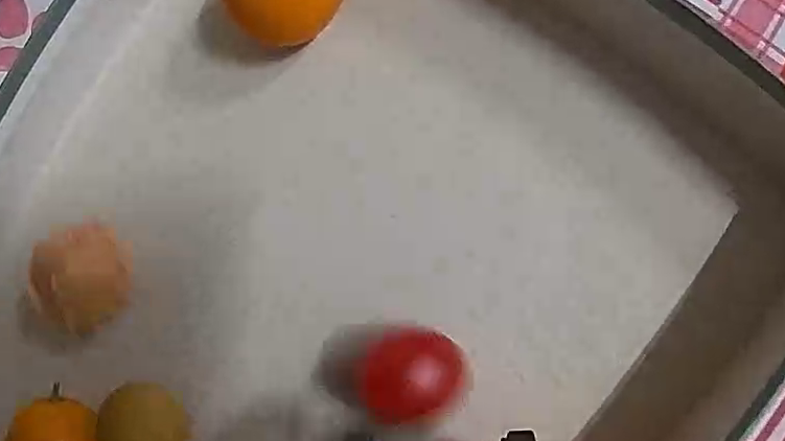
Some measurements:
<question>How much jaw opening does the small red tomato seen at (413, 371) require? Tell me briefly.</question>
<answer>Close to 25 mm.</answer>
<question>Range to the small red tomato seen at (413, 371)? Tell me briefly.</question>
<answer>Looks like 140 mm.</answer>
